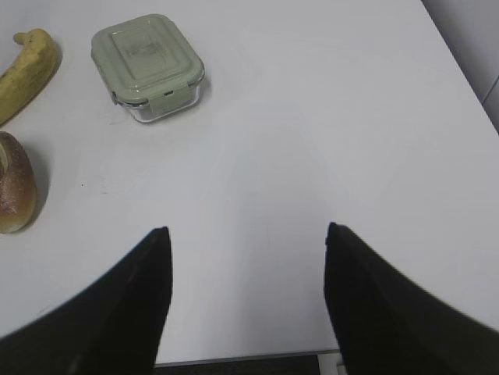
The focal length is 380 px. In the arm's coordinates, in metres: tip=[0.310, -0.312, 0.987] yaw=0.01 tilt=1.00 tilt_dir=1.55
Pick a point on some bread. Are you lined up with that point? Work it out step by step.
Bread: pixel (18, 187)
Where the gripper would land, going straight down: (229, 359)
Offset right in the image ≈ -0.205 m
Offset up in the image ≈ 0.150 m
Image right, in the arm's axes = (cos(yaw), sin(yaw)) = (cos(0.01), sin(0.01)) = (1.000, 0.010)
Image up, in the arm's axes = (-sin(yaw), cos(yaw)) = (-0.010, 1.000)
Move = offset right × image right + offset up × image up = -0.205 × (1.000, 0.010) + 0.150 × (-0.010, 1.000) = (-0.206, 0.148) m
New position = tip + move = (0.310, -0.312) + (-0.206, 0.148) = (0.104, -0.164) m
Distance to move = √((-0.206)² + 0.148²) = 0.254 m
Lined up (within 0.02 m)? 0.254 ≥ 0.02, so no
